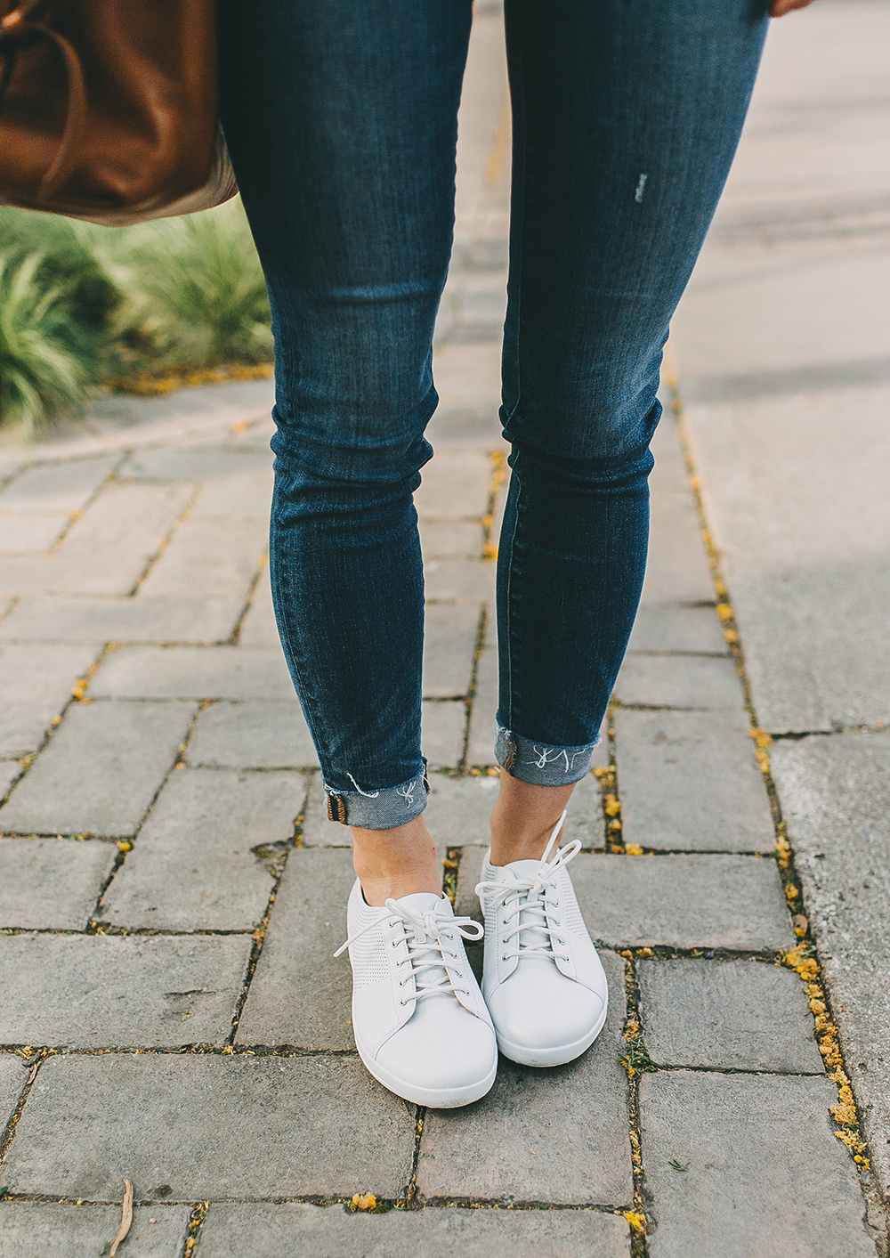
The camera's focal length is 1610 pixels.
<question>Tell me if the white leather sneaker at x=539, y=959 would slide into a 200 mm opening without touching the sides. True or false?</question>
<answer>true</answer>
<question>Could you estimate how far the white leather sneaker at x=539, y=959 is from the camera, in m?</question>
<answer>Estimated at 1.322 m.</answer>
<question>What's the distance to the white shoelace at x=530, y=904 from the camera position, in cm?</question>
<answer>Approximately 135.1 cm.</answer>
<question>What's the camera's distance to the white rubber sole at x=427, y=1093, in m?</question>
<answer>It's roughly 1.237 m from the lens.</answer>
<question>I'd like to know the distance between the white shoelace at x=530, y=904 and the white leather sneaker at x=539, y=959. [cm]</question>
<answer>I get 5.0 cm.</answer>
